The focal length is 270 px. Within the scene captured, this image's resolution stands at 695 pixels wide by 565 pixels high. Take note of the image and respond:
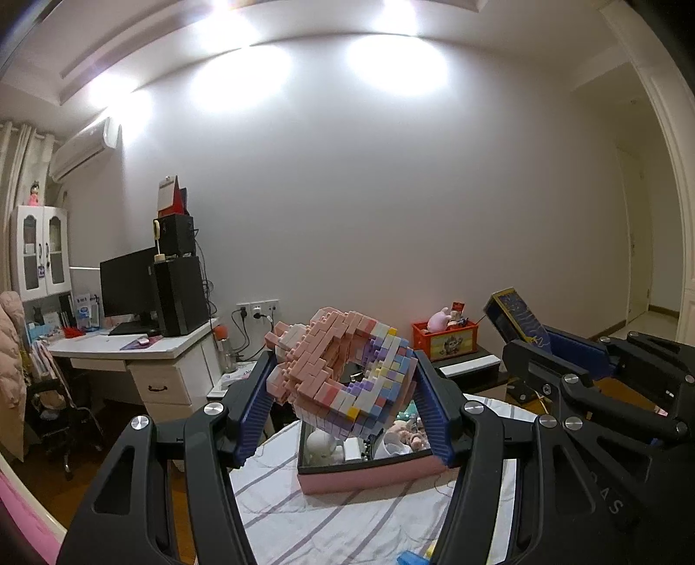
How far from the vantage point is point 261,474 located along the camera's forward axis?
32.4 centimetres

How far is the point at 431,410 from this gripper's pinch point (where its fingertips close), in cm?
6.0

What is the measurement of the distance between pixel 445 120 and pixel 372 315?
4.262 ft

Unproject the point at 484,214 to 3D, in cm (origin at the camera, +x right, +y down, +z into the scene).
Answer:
(88.6, -44.0, 144.3)

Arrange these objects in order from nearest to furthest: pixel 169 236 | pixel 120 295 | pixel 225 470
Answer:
1. pixel 225 470
2. pixel 169 236
3. pixel 120 295

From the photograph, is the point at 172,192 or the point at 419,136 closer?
the point at 172,192

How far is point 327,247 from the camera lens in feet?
4.64

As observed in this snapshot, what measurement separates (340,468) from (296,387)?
28.2cm

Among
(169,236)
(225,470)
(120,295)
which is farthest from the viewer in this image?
(120,295)

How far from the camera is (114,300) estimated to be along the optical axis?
1.20 m

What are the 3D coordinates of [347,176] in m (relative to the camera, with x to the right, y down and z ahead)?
(0.034, -0.597, 1.371)

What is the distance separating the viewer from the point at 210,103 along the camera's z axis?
1256 mm

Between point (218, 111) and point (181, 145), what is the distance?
0.31 meters

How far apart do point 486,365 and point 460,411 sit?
132.3 cm

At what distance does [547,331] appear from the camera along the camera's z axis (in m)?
0.11

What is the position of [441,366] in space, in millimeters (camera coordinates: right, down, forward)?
(496, 397, 1227)

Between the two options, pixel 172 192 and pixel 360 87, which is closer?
pixel 172 192

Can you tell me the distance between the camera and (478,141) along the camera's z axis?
138.2 cm

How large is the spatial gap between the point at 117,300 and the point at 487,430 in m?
1.80

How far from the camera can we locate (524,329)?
11.2 cm

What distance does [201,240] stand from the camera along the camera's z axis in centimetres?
136.6

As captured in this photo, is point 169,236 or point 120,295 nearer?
point 169,236

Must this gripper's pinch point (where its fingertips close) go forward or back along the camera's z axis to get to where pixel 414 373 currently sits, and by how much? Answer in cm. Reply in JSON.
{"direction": "back", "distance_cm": 3.0}

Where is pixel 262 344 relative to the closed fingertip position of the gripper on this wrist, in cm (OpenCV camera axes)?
(-44.6, 29.5, 130.8)

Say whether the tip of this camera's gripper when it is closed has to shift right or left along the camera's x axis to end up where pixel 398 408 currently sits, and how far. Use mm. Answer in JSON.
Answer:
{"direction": "right", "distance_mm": 20}

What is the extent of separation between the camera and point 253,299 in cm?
142.5

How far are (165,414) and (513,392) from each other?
1.99m
